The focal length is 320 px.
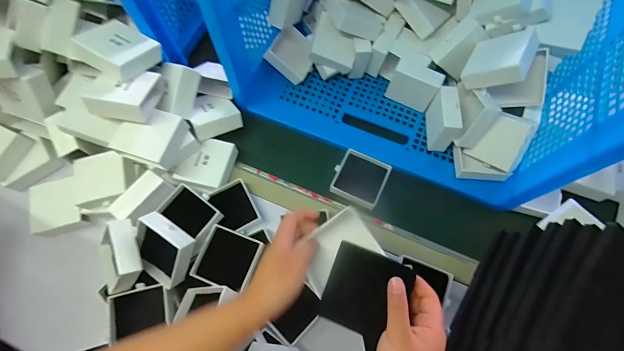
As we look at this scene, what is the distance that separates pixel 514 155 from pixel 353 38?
0.361 meters

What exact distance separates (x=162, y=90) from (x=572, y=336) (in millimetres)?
680

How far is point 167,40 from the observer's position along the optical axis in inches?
25.41

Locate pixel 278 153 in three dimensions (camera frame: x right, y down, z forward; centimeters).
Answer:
(-6.8, -4.4, 63.1)

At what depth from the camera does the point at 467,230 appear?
0.627m

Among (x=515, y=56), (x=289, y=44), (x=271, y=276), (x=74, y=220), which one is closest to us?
(x=271, y=276)

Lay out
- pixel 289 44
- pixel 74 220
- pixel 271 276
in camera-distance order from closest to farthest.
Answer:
pixel 271 276, pixel 74 220, pixel 289 44

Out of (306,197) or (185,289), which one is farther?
(306,197)

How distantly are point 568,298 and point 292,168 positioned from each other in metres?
0.454

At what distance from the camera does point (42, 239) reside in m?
0.568

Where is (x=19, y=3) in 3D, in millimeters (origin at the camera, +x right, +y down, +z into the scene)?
(-470, -277, 506)

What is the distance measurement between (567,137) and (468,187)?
17.7cm

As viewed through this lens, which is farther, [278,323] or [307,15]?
[307,15]

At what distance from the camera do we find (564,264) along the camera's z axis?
14.56 inches

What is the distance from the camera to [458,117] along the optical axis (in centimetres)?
55.3

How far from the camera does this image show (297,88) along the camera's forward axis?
2.207ft

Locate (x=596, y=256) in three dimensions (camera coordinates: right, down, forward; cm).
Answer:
(32.1, 9.1, 35.5)

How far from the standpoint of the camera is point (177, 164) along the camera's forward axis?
0.592 metres

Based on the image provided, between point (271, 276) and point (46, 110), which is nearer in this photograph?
point (271, 276)

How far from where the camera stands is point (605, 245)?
358 mm

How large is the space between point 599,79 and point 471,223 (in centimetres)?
31.1

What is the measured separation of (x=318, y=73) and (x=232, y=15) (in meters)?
0.232

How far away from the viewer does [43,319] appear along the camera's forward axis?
22.88 inches
